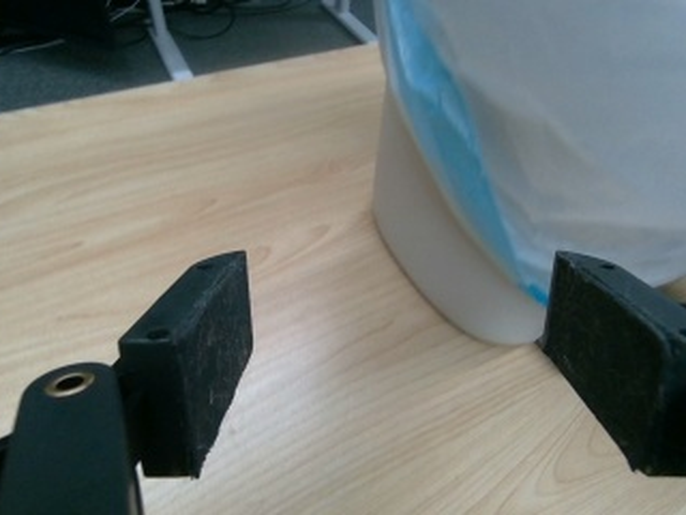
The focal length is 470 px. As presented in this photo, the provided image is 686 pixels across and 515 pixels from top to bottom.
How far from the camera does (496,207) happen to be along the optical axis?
20.9 cm

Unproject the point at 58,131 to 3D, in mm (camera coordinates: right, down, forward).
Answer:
(-244, -108, 404)

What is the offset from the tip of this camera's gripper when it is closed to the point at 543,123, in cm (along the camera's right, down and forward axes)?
(5.7, -5.4, 4.5)

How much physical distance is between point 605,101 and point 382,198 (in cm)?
20.7

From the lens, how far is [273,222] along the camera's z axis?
362 millimetres

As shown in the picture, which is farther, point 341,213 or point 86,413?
point 341,213

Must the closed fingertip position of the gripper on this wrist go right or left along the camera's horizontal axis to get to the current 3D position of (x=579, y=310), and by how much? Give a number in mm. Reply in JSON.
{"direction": "right", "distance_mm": 33}

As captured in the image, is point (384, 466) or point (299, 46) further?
point (299, 46)

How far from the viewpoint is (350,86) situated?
1.609 feet

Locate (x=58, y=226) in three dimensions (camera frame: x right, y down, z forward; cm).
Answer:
(-20.6, -2.3, 34.1)

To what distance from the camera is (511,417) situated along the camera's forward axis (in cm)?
27.9

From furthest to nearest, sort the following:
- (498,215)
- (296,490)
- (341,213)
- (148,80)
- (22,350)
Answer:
(148,80)
(341,213)
(22,350)
(296,490)
(498,215)

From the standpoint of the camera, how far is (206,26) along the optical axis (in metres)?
1.816

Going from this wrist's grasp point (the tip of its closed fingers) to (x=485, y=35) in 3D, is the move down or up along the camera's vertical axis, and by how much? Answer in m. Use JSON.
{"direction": "up", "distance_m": 0.082}

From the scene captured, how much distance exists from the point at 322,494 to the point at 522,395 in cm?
13.6

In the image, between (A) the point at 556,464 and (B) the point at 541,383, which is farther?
(B) the point at 541,383

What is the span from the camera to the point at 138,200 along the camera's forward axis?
0.363 meters

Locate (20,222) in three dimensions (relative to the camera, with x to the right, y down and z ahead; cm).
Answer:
(-23.3, -2.6, 34.1)

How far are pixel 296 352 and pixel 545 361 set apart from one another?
164 mm

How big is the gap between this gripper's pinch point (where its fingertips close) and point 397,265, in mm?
233

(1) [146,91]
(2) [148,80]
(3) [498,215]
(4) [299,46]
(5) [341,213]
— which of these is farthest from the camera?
(4) [299,46]

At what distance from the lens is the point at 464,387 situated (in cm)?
28.9

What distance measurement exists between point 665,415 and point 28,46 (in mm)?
2071

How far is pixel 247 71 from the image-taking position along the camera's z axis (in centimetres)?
49.0

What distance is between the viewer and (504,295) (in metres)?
0.264

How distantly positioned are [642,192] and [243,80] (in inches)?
16.42

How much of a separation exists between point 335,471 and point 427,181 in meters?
0.168
